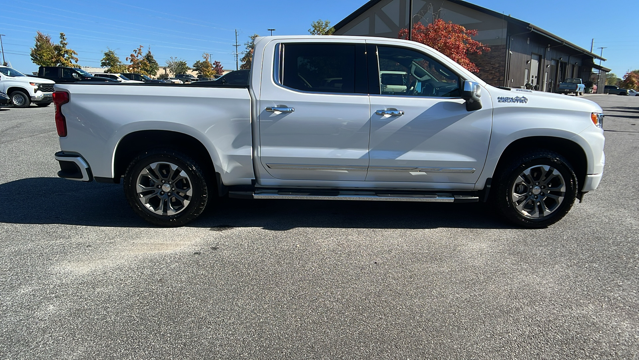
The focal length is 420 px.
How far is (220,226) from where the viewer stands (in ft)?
15.5

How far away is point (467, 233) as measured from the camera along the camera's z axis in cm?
458

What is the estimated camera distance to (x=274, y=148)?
4461 millimetres

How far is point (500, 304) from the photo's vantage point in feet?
10.2

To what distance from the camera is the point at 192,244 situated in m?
4.20

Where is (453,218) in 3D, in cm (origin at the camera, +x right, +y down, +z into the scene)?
(164, 47, 510)

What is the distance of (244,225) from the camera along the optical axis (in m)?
4.76

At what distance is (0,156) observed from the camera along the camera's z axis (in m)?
8.28

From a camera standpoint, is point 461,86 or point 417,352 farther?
point 461,86

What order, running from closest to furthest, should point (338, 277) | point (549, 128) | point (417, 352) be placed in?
point (417, 352) → point (338, 277) → point (549, 128)

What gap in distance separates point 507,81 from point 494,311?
31.9 m

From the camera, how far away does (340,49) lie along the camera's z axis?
15.0 feet

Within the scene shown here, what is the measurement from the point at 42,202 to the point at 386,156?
4506 mm

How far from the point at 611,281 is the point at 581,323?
0.86 metres

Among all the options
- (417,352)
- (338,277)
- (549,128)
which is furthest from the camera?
(549,128)

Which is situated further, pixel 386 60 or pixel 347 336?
pixel 386 60

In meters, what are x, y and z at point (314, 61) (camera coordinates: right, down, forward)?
(-0.05, -1.29, 4.57)

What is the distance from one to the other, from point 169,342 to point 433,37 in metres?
23.3

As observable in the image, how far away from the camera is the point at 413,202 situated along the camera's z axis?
5672mm

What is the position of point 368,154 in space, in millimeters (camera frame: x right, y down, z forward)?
(517, -270, 4457)

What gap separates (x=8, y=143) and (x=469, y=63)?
2249 centimetres

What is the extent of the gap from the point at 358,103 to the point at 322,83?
47 cm

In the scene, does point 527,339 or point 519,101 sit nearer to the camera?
point 527,339
